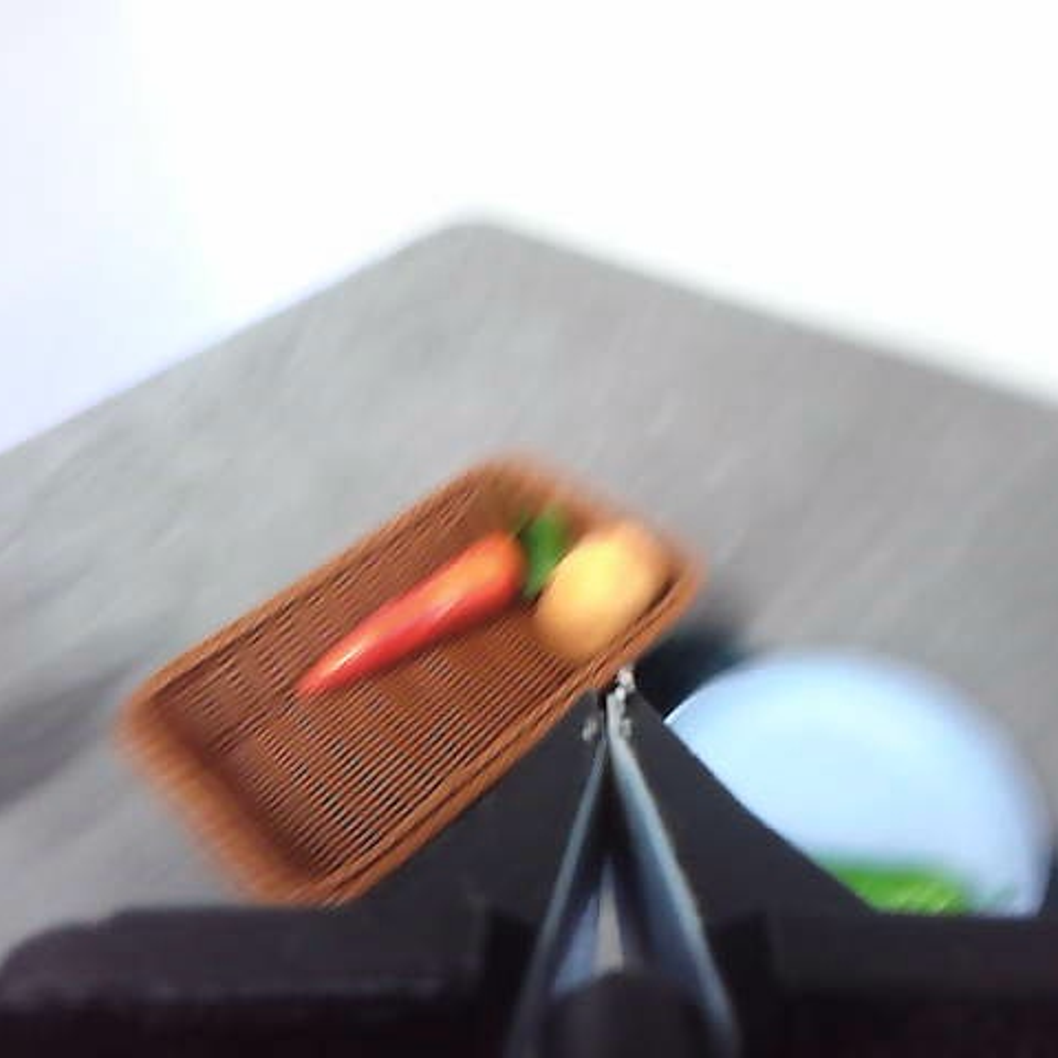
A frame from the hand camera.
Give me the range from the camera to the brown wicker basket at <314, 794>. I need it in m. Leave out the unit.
0.549
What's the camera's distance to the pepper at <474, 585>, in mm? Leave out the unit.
599
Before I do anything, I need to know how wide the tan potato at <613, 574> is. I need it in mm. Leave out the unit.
51
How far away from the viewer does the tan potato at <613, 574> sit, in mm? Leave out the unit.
538
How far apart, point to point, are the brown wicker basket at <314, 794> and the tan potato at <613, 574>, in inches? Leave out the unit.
8.1
